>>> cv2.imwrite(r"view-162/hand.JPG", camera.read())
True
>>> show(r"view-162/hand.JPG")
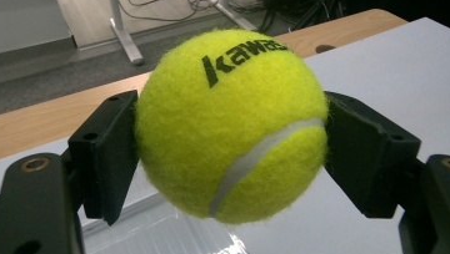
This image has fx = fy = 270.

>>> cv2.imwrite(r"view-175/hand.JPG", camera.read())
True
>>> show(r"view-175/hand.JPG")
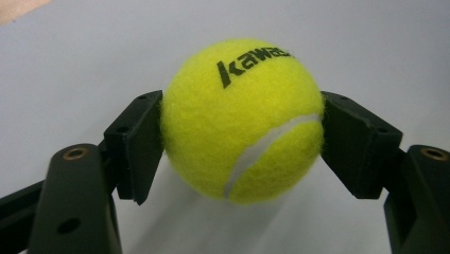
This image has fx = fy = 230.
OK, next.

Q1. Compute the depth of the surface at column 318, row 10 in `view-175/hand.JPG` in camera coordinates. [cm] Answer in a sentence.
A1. That's 20.9 cm.

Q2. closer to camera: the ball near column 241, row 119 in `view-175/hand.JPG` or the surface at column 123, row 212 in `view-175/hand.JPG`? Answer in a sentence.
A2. I'd say the ball near column 241, row 119 in `view-175/hand.JPG`.

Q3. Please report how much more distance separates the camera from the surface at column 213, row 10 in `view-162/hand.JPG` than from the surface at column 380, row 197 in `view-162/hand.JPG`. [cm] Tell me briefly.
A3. About 198.4 cm further away.

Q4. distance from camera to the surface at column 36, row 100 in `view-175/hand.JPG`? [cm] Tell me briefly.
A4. Looks like 14.4 cm.

